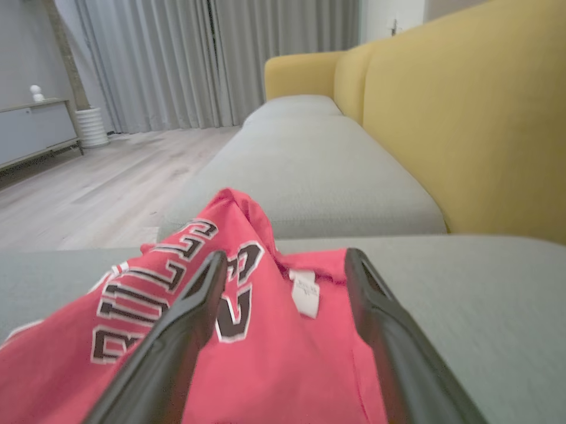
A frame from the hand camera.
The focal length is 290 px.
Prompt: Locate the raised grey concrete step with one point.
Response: no raised grey concrete step in this image

Prompt: Let me know the depth of pixel [29, 174]. Measure in m.
Response: 2.25

